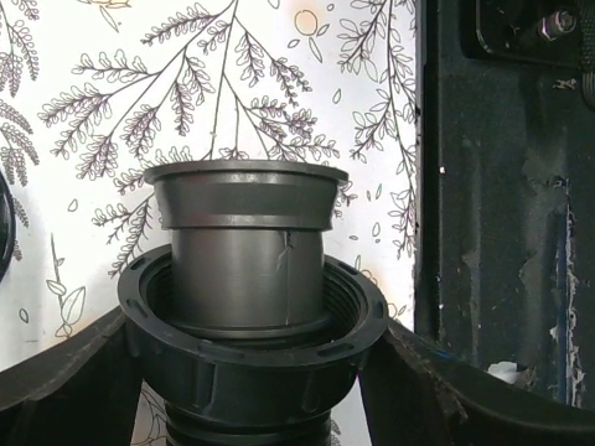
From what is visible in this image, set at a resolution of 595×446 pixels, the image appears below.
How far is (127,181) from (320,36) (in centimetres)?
8.6

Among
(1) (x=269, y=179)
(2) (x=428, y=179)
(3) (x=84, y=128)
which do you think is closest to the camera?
(1) (x=269, y=179)

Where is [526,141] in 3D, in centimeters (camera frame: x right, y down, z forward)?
(9.5, -3.3, 21.2)

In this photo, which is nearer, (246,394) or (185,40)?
(246,394)

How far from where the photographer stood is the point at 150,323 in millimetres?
101

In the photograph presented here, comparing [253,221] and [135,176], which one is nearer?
[253,221]

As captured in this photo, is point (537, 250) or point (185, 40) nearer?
point (185, 40)

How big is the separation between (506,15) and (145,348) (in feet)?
0.62

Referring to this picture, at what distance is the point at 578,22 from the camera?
0.695 ft

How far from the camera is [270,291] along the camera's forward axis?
111 millimetres

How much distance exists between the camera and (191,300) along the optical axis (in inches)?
4.43

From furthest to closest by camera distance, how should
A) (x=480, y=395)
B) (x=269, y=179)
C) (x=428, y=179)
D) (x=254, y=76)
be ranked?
(x=428, y=179), (x=254, y=76), (x=269, y=179), (x=480, y=395)

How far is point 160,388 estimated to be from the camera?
0.10 metres

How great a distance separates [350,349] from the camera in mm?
104

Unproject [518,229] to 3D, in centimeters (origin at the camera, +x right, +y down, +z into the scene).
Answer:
(9.1, 0.3, 20.8)

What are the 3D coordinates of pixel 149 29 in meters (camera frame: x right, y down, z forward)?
(-0.048, -0.062, 0.156)

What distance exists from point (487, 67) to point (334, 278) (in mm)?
124

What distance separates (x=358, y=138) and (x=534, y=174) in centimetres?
8.4

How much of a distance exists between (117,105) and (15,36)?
0.114 ft

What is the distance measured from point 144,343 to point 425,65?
0.15 m

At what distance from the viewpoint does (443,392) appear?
8.3 cm

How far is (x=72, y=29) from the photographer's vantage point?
0.15 m

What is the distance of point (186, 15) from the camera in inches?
6.34
